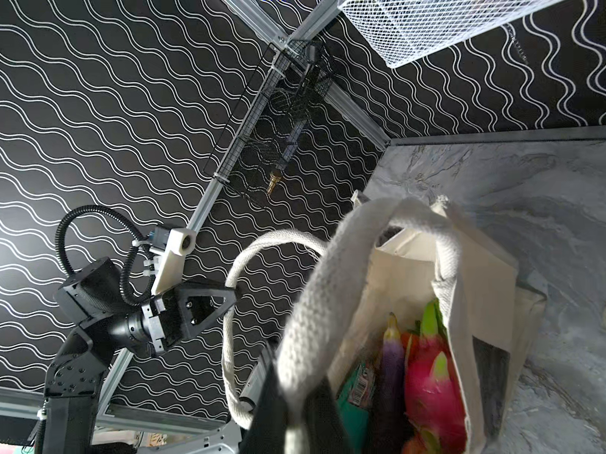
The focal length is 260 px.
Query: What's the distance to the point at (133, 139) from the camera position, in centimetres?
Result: 55.6 centimetres or so.
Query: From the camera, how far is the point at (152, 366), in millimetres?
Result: Its depth is about 692 millimetres.
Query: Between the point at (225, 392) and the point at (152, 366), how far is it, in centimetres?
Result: Roughly 79.9 centimetres in a straight line.
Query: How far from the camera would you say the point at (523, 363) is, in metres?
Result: Roughly 0.351 metres from the viewpoint.
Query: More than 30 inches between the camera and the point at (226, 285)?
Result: no
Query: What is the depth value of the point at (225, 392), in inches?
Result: 2.9 inches, roughly.
